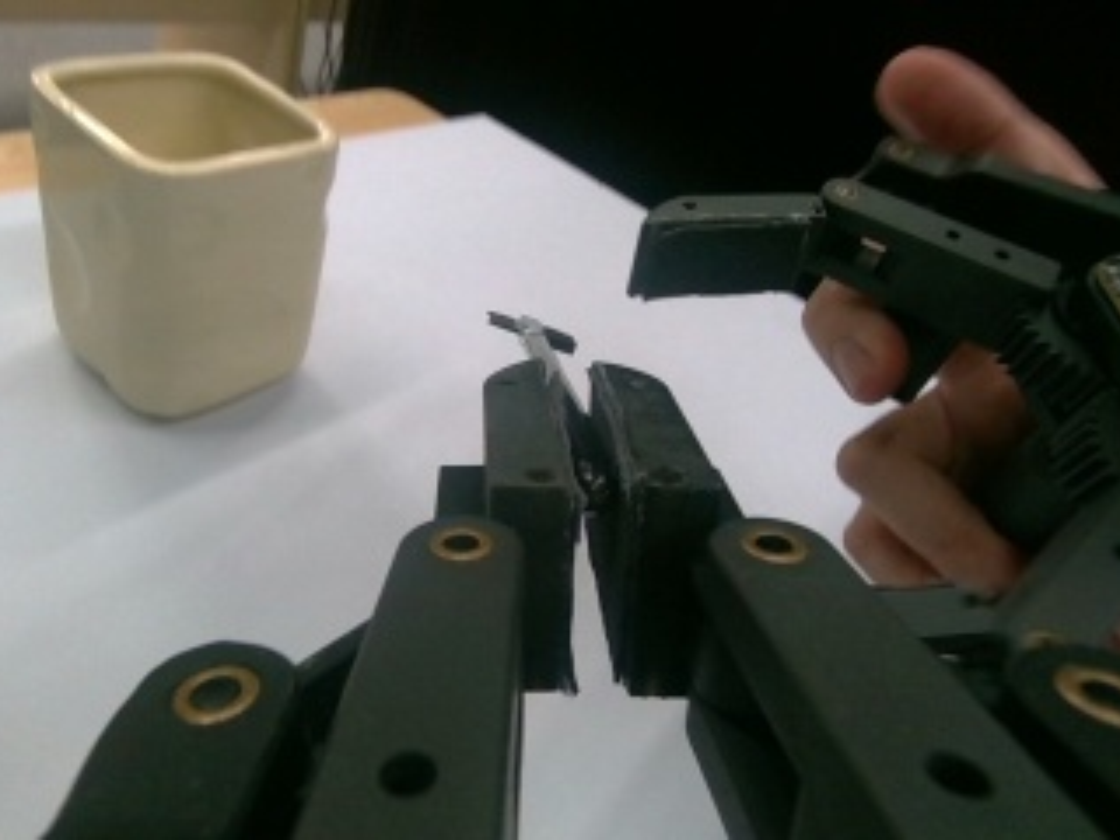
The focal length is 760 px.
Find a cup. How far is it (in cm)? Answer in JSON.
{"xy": [187, 197], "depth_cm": 22.9}
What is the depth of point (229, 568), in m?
0.255
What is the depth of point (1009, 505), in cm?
17.8
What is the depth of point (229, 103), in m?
0.293
